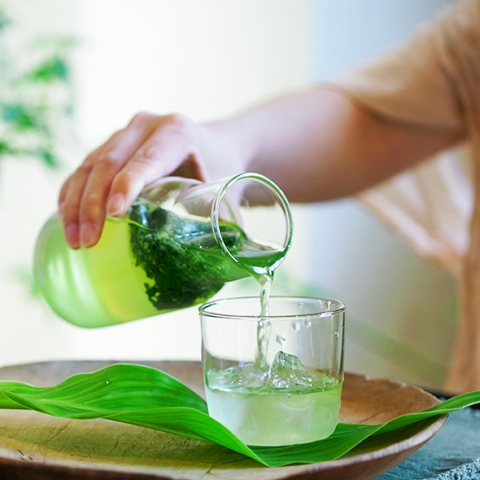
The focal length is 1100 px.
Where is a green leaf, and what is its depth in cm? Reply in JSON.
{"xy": [169, 412], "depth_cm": 56.2}
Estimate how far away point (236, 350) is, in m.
0.596
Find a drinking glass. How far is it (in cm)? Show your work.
Position in the image: (274, 367)
Edge pixels: (242, 298), (308, 441)
Size in the image = √((308 − 242)² + (441 − 298)²) = 157 px
Actual size ≈ 8.5 cm
Distance from the camera = focal length × actual size ÷ size in the image = 1100 × 8.5 ÷ 157 = 59.6 cm
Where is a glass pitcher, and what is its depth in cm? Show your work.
Position in the image: (166, 250)
Edge pixels: (41, 290), (288, 209)
Size in the image = √((288 − 41)² + (290 − 209)²) = 260 px
Actual size ≈ 15.4 cm
Distance from the camera = focal length × actual size ÷ size in the image = 1100 × 15.4 ÷ 260 = 65.2 cm
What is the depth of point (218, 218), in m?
0.618
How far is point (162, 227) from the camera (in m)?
0.641
